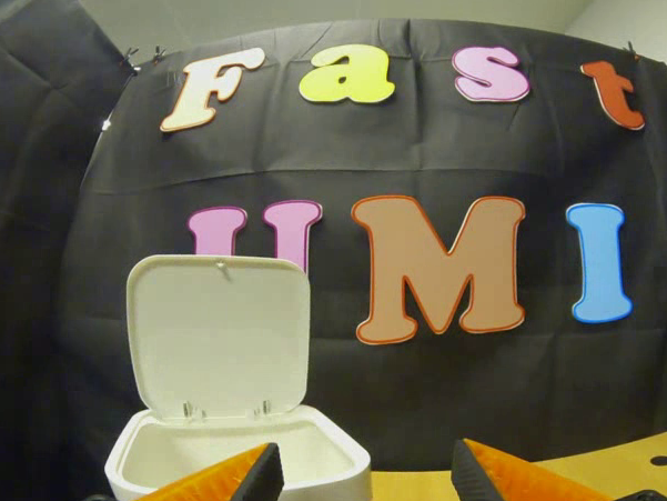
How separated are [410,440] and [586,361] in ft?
1.303

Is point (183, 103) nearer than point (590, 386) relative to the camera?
No

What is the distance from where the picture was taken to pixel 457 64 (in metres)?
0.703

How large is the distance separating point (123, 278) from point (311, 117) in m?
0.615

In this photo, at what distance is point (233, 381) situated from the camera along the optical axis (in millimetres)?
338

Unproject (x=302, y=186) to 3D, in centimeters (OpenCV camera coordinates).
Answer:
(-6.4, -14.8, 69.7)

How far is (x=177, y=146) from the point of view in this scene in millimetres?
791

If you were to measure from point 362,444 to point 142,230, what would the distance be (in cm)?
74.3

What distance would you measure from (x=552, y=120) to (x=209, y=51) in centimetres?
97.9

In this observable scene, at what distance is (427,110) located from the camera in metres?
0.696

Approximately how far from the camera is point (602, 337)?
1.680ft

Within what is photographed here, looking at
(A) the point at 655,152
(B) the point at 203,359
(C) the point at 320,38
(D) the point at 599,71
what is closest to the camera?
(B) the point at 203,359

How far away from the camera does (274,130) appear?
2.449 ft

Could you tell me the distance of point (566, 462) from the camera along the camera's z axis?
454mm

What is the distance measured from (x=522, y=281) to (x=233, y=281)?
1.679 ft

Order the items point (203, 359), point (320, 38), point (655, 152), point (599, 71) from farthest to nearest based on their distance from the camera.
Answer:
1. point (320, 38)
2. point (599, 71)
3. point (655, 152)
4. point (203, 359)

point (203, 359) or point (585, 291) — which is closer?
point (203, 359)

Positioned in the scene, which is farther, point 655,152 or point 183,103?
point 183,103

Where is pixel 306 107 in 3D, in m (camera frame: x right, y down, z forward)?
(-0.068, -0.376, 0.751)

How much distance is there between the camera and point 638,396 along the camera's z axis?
45.7 cm

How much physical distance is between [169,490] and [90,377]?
3.007 feet

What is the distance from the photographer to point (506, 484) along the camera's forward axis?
0.083m

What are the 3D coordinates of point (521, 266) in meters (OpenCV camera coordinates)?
(0.348, 0.028, 0.587)
